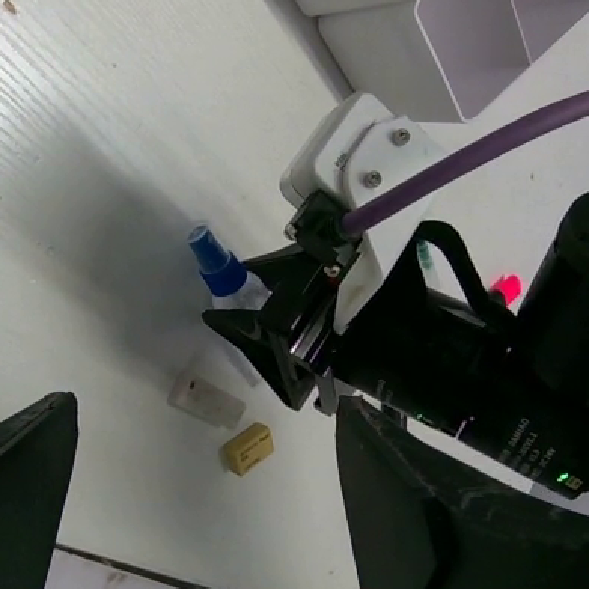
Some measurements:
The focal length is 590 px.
[INFO] the white organiser at (499, 29) z-depth: 35.1cm
[INFO] the white organiser at (499, 29) horizontal offset from tool tip: Right: 16.7cm
